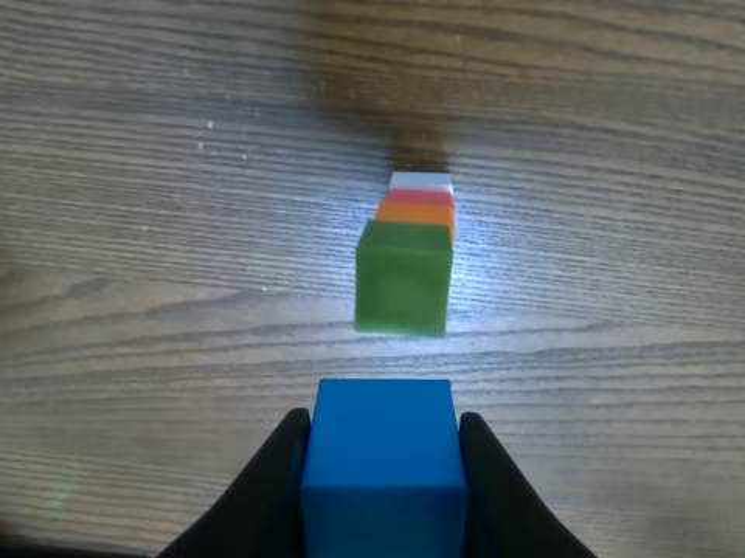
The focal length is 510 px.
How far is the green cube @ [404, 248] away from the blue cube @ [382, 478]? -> About 71 mm apart.
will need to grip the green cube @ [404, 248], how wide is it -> Just about 25 mm.
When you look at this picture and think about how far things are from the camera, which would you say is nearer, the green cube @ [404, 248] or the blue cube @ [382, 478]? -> I'd say the blue cube.
